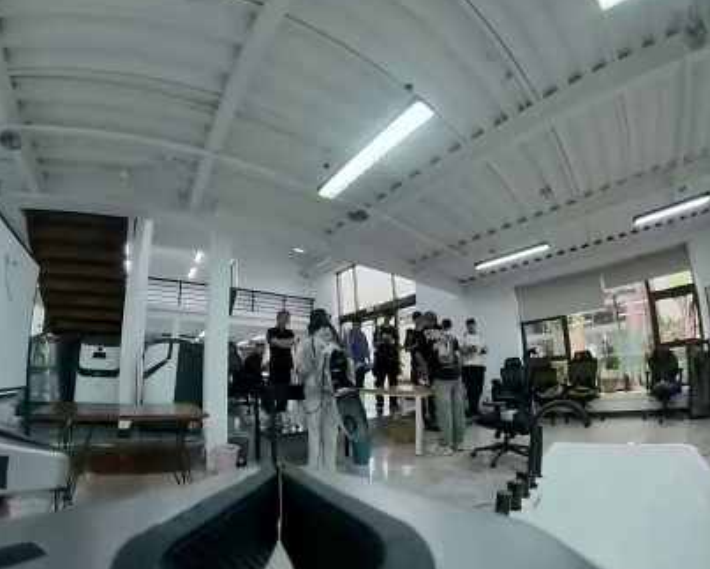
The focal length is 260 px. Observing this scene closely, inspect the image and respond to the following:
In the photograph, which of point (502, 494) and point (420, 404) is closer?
point (502, 494)

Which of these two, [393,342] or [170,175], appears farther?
[393,342]

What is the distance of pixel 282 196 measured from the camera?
9.606 feet

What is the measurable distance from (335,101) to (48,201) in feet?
9.656

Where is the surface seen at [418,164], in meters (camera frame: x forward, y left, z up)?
(2.691, -0.656, 1.185)

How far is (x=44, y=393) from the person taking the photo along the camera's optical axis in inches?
61.36

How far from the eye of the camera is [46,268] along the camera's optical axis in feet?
6.618

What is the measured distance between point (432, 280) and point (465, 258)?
0.872 meters

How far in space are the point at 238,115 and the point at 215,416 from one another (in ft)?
8.913

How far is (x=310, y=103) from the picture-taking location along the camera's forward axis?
6.233 feet

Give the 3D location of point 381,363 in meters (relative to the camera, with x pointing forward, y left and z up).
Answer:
(4.492, -0.485, -1.328)

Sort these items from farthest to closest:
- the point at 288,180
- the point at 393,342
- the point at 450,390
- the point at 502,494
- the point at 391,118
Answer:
the point at 393,342
the point at 450,390
the point at 288,180
the point at 391,118
the point at 502,494

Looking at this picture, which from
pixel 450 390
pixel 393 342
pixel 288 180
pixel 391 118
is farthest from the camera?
pixel 393 342

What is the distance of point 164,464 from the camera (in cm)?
166.6

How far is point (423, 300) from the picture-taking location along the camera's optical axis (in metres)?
6.212

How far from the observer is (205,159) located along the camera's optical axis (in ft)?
6.546

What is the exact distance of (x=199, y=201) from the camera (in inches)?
96.84

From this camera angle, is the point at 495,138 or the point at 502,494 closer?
the point at 502,494

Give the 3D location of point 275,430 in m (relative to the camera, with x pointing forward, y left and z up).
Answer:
(2.181, 0.698, -1.378)

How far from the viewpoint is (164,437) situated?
73.28 inches

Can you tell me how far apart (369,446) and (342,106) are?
10.167 feet

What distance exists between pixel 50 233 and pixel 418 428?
5.025 meters

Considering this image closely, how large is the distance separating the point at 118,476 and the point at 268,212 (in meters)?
3.308
